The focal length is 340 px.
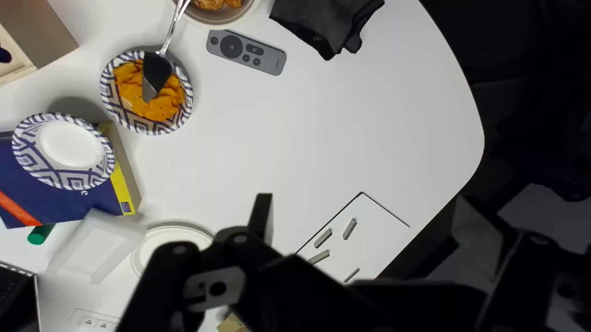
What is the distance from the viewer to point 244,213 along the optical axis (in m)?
0.801

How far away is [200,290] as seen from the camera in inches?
4.37

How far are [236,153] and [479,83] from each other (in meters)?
1.471

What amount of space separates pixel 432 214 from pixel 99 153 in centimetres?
78.0

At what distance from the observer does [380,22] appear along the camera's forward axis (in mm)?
616

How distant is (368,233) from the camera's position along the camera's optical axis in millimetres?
888

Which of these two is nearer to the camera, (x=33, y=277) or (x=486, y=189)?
(x=33, y=277)

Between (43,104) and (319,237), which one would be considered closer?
(43,104)

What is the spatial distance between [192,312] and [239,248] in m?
0.026

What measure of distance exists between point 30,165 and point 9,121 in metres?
0.103

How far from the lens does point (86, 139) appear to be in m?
0.586

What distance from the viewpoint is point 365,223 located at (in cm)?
86.8

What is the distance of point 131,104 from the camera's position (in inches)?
23.87

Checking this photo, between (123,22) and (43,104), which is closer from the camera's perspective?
(123,22)

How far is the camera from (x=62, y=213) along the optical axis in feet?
2.198

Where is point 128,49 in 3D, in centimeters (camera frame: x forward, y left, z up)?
(57.6, 28.8, 20.1)

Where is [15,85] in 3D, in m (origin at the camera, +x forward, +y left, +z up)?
(0.578, 0.481, 0.140)
